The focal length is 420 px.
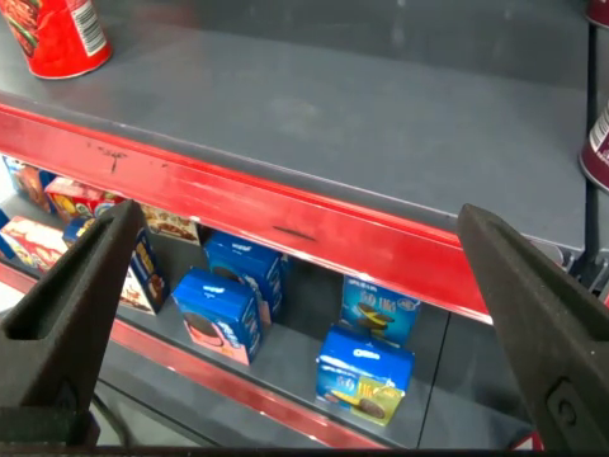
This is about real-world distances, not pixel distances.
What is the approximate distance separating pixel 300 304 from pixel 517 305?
0.565 meters

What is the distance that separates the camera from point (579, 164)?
241 mm

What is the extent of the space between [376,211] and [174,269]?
537 millimetres

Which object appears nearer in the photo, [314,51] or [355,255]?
[355,255]

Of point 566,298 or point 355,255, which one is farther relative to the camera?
point 355,255

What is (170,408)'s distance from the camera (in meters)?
0.792

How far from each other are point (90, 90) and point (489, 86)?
0.945 ft

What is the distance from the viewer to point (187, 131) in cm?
27.0

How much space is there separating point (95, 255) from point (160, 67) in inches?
10.89

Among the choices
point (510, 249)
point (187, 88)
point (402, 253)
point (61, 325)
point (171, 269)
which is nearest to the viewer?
point (61, 325)

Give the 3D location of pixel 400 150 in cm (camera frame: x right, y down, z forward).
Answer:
(5.6, -4.6, 25.3)

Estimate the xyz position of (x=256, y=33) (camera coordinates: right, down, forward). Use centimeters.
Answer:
(-4.2, -16.7, 35.3)

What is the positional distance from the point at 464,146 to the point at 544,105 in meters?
0.070

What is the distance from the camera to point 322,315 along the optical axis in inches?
25.06

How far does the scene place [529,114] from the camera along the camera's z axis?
10.66 inches

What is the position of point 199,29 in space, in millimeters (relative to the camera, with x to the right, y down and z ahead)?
(-94, -177, 362)

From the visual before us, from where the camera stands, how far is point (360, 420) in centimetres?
54.6

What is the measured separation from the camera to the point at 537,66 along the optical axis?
30.7 centimetres

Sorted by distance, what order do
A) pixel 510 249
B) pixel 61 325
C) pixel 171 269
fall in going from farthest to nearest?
pixel 171 269 > pixel 510 249 > pixel 61 325

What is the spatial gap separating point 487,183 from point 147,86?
9.61 inches

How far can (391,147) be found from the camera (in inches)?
10.02

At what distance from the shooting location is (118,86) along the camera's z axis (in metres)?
0.307

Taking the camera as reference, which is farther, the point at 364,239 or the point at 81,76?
the point at 81,76
